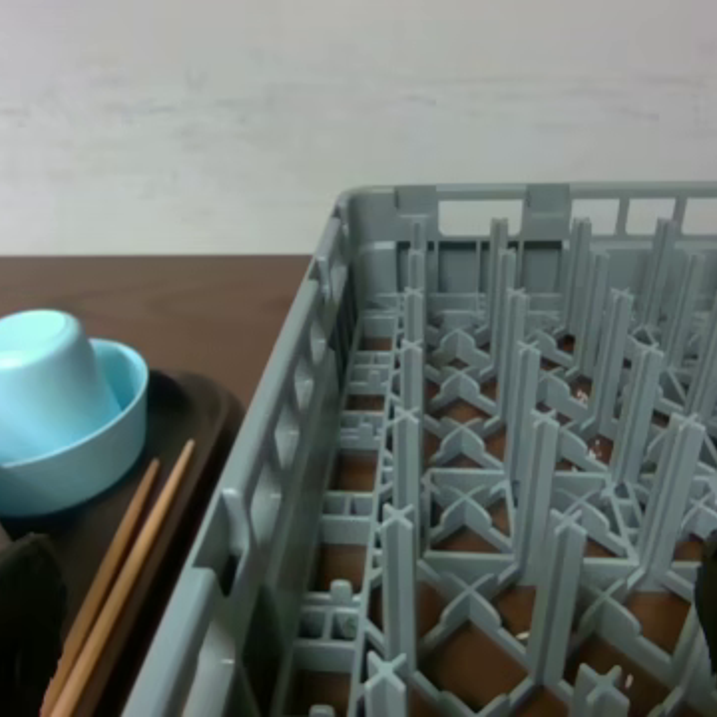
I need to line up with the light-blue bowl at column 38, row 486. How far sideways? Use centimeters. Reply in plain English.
It's 16.7 cm to the left.
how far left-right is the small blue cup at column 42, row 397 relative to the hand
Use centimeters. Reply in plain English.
Something like 15.9 cm to the left.
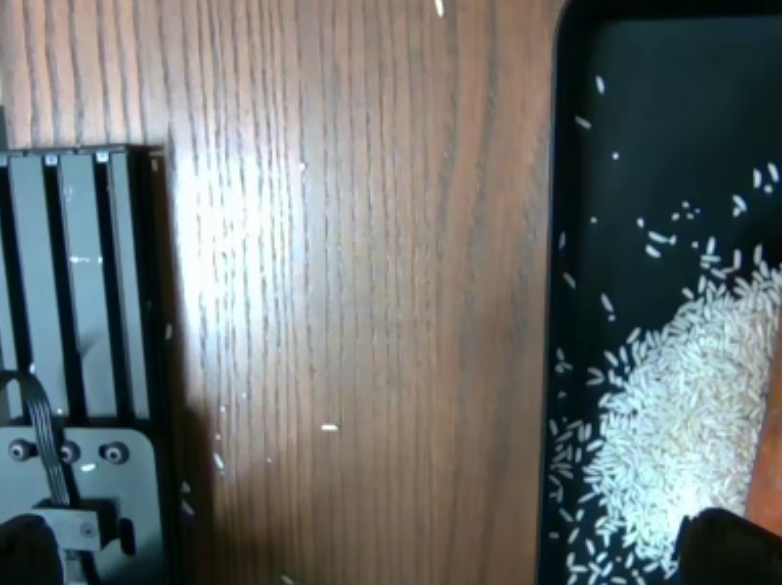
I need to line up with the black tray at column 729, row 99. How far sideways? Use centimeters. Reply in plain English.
It's 12.6 cm to the right.
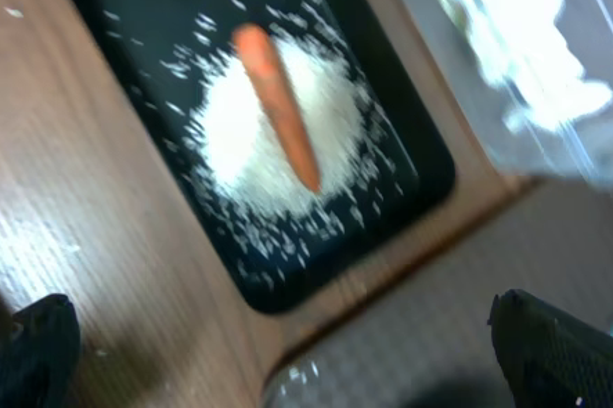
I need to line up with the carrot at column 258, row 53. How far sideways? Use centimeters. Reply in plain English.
It's 1.6 cm to the left.
